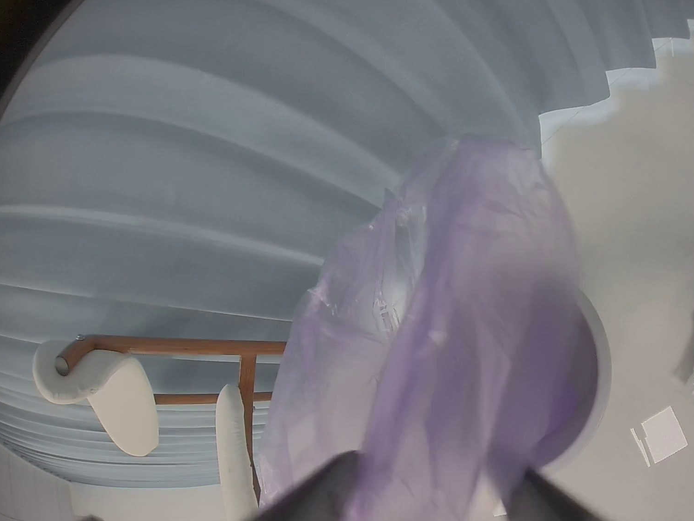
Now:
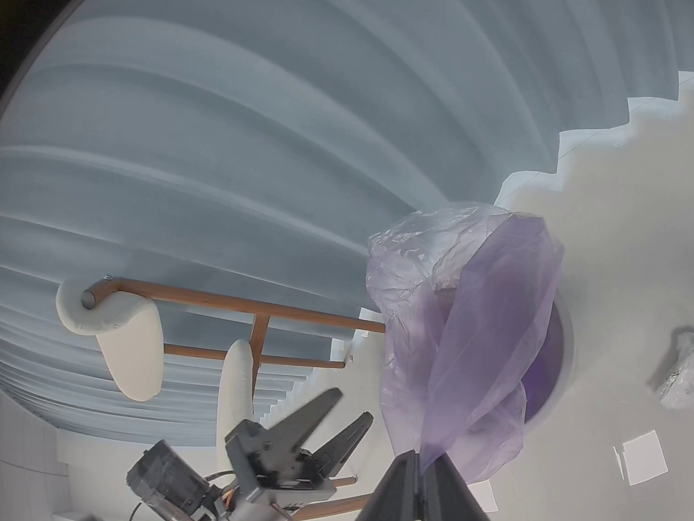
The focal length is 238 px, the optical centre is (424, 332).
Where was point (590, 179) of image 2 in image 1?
[580, 160]
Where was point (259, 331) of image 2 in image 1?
[247, 373]
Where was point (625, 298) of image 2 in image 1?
[638, 284]
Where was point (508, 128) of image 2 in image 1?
[486, 116]
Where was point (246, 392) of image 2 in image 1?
[240, 443]
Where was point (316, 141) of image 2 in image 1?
[279, 157]
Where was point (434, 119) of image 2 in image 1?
[404, 115]
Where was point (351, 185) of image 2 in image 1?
[323, 200]
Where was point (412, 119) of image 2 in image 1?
[380, 117]
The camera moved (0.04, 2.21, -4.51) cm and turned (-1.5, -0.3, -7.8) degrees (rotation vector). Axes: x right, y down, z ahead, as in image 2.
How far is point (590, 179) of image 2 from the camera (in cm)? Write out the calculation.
Same point in image 1: (580, 160)
Lens distortion: too large to triangulate
Depth by eye ≈ 39.9 cm
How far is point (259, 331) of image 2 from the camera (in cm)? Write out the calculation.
Same point in image 1: (247, 373)
Lens distortion: too large to triangulate
Depth by eye ≈ 42.0 cm
